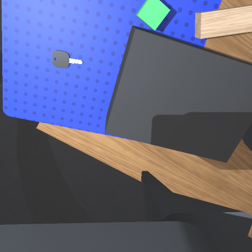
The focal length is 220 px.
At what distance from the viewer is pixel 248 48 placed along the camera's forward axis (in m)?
0.341

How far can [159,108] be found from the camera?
0.310 m

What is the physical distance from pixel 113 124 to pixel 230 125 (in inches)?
6.72

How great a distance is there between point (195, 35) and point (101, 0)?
14.4cm

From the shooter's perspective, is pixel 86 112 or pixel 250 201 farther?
pixel 250 201

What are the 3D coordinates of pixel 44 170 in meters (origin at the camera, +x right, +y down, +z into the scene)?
(-0.531, 0.292, 1.422)

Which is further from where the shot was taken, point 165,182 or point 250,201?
point 250,201

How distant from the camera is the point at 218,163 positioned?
1.441 ft

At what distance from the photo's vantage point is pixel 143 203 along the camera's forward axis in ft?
5.204

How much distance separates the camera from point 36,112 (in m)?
0.376

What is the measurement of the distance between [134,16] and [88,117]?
0.174 m

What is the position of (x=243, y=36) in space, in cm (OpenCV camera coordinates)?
(17.6, -13.3, 33.3)

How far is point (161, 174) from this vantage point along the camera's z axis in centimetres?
44.7

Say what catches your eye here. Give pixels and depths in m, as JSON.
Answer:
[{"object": "key", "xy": [63, 59], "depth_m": 0.334}, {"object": "block", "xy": [153, 13], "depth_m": 0.286}, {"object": "box", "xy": [185, 96], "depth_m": 0.303}]

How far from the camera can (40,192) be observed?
1.507 metres

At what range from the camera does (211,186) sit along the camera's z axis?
0.467m

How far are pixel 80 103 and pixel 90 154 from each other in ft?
0.347
